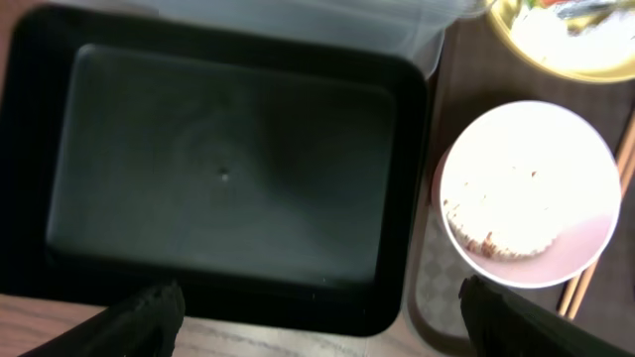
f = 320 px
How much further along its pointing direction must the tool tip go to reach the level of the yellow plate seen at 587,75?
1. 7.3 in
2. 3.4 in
1. 7.3 in
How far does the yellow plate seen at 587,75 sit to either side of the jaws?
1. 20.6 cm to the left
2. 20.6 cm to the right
2. 20.6 cm to the right
